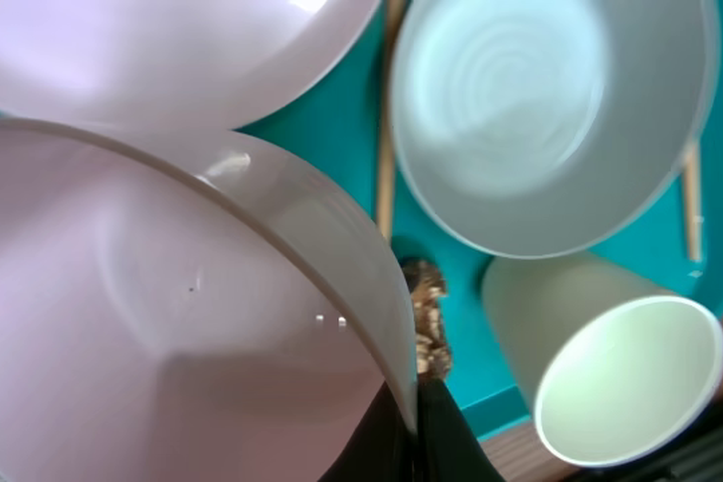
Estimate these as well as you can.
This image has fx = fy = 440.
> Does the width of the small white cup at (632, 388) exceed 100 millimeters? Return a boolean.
False
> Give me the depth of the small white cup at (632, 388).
Estimated at 170 millimeters.
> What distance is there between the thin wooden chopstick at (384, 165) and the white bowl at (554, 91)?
About 81 millimeters.
